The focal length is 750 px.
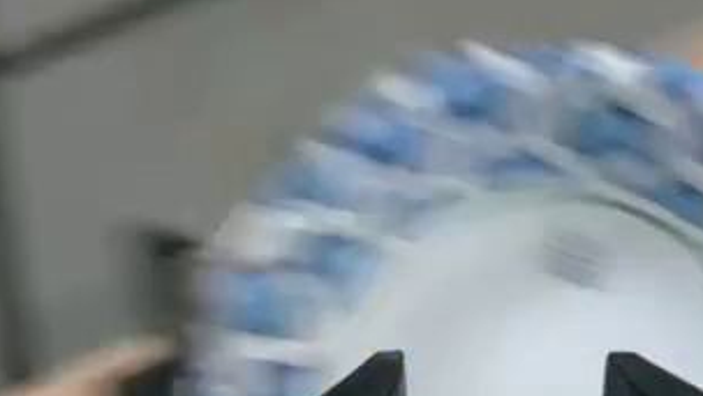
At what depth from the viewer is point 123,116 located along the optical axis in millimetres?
1476

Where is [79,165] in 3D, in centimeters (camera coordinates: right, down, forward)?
(-49.6, -5.6, 145.7)

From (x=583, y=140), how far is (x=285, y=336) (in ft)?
0.327

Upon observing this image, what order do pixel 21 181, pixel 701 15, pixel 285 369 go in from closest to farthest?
pixel 285 369 < pixel 701 15 < pixel 21 181

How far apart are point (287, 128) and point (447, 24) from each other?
0.342 metres

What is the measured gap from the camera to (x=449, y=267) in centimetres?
22.3

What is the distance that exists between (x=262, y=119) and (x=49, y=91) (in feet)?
1.491

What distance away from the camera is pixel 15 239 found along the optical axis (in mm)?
1430

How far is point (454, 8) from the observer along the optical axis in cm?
137.4

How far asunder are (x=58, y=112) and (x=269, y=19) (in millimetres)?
441

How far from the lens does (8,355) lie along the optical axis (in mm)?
1340

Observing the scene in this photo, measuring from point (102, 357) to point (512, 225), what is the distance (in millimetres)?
279

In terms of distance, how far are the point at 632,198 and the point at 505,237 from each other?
39mm

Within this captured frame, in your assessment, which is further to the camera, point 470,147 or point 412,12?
point 412,12

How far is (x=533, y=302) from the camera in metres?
0.219

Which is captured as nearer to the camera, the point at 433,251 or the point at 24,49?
the point at 433,251

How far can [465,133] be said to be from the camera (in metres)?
0.215

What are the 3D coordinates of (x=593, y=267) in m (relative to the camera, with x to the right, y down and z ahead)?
(0.071, 0.020, 0.213)

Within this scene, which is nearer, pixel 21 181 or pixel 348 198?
pixel 348 198

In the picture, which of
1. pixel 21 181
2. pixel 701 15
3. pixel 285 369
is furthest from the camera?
pixel 21 181

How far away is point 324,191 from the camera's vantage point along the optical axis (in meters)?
0.208

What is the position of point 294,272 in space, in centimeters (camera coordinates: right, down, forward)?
(-1.5, 2.0, 20.5)

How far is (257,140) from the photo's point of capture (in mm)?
1377
